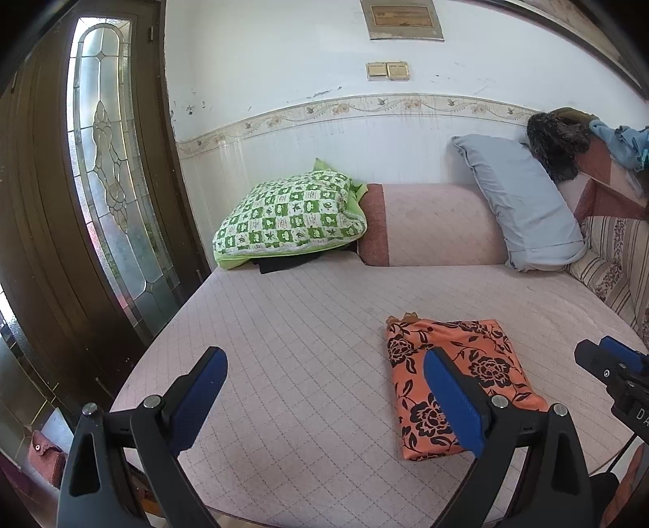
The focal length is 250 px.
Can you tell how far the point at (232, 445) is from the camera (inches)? I'd estimate 12.5 in.
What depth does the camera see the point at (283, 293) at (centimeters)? Maybe 70.5 cm.
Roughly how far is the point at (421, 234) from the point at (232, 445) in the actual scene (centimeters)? Approximately 75.9 cm.
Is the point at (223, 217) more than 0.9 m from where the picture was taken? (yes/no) yes
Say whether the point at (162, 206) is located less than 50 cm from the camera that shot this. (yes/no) no
